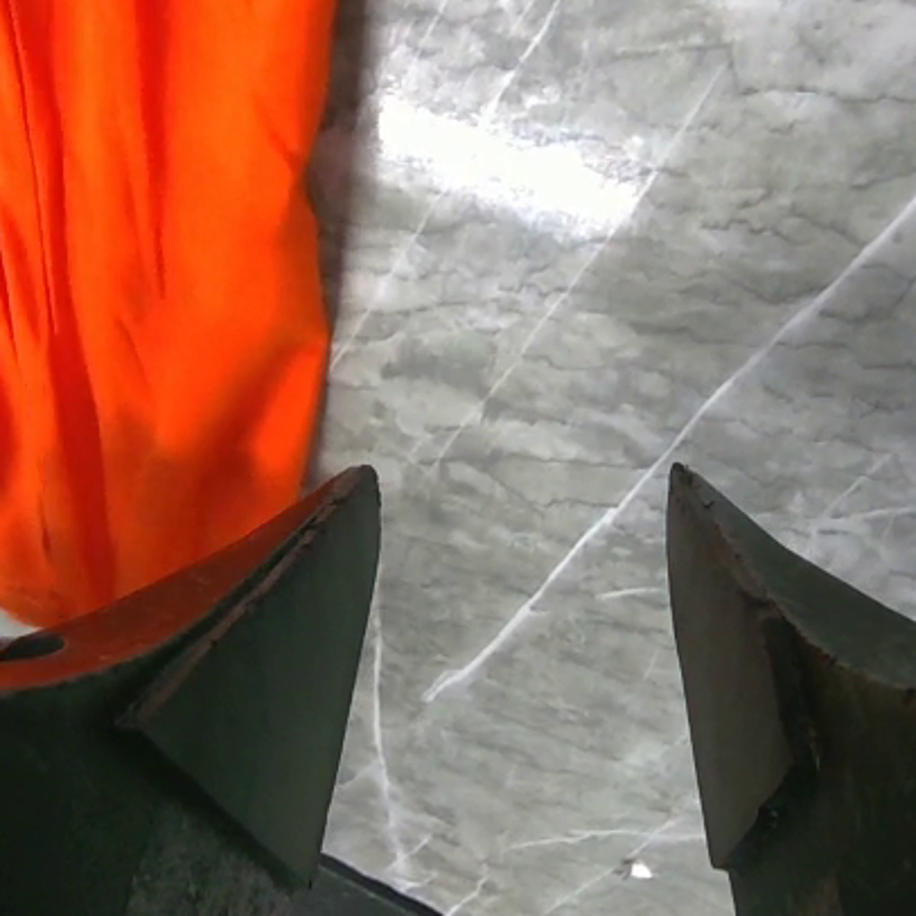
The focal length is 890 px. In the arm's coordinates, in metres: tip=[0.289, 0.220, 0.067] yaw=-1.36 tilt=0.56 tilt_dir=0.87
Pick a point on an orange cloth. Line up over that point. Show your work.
Orange cloth: pixel (73, 34)
Where the gripper would land: (617, 364)
Error right in the image: about -0.128 m
Error up in the image: about 0.066 m
Image right, in the arm's axes = (cos(yaw), sin(yaw)) = (cos(-1.36), sin(-1.36)) = (0.209, -0.978)
Image up, in the arm's axes = (-sin(yaw), cos(yaw)) = (0.978, 0.209)
Move = error right * image right + error up * image up = -0.128 * (0.209, -0.978) + 0.066 * (0.978, 0.209) = (0.038, 0.139) m
New position = tip + move = (0.289, 0.220) + (0.038, 0.139) = (0.327, 0.359) m
Length of the move = sqrt(0.038^2 + 0.139^2) = 0.144 m
Lined up before the move (within 0.02 m)? 0.144 >= 0.02, so no
